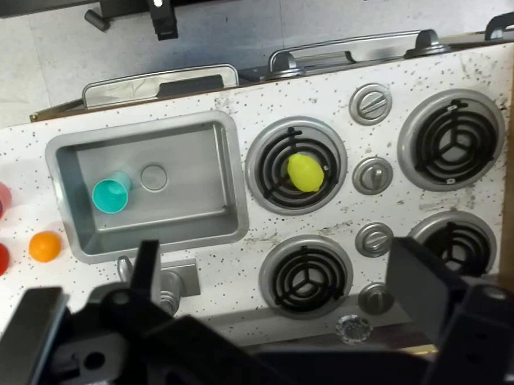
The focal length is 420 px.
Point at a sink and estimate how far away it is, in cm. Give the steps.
Pixel: (194, 180)
Edge pixels: (57, 202), (242, 173)
Size in pixels = sqrt((242 - 57)^2 + (202 - 173)^2) = 187 px
True size: about 25.3 cm
Depth = focal length * true size / size in pixels = 420 * 25.3 / 187 = 56.8 cm
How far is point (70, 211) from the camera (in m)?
0.574
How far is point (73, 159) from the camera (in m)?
0.604
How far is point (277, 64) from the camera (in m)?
0.564
